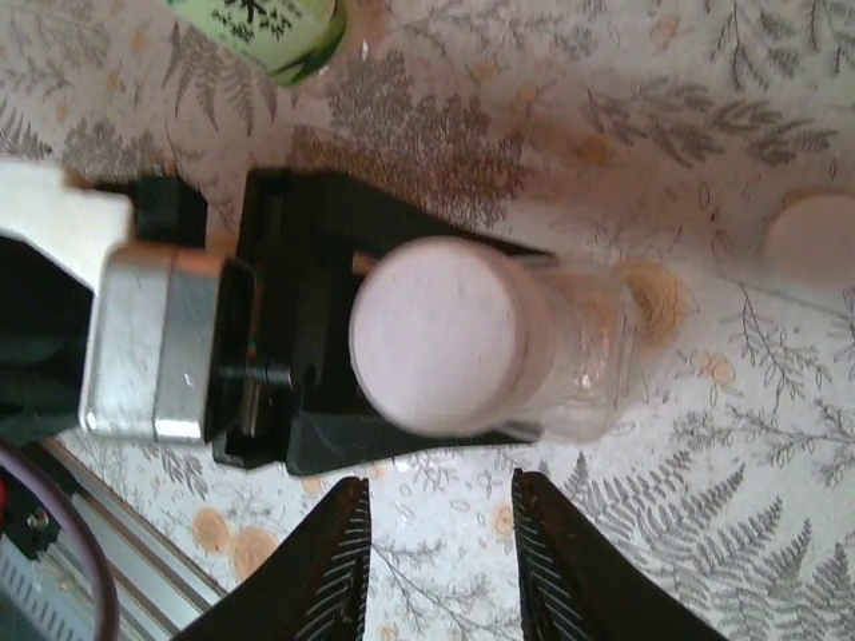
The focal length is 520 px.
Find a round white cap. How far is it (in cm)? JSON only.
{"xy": [437, 319], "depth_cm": 10.1}
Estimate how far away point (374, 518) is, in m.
0.29
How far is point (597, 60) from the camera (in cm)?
25.3
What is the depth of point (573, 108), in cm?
25.6
